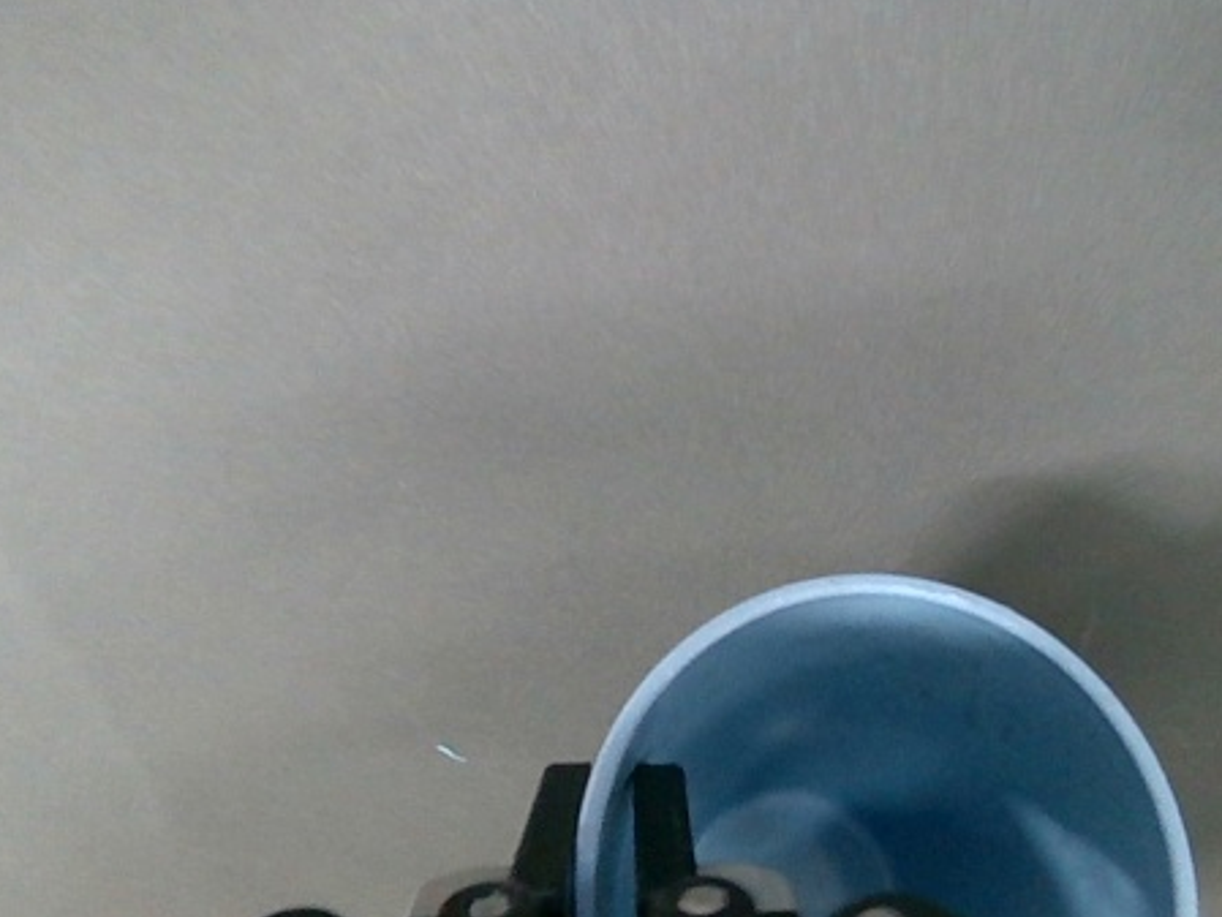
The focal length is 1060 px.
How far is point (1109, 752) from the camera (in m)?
0.154
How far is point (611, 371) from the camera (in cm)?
21.6
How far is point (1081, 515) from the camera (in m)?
0.189
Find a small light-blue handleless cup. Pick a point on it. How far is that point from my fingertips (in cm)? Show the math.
Where the fingertips would meet: at (620, 873), depth ≈ 16.4 cm
Small light-blue handleless cup: at (896, 820), depth ≈ 20.0 cm
Forward = object depth − fingertip depth = 20.0 − 16.4 = 3.6 cm
Right of the fingertips ≈ 5.0 cm
Down from the fingertips ≈ 0.3 cm
Total distance = √(forward² + right² + down²) = √(3.6² + 5.0² + 0.3²) = 6.2 cm
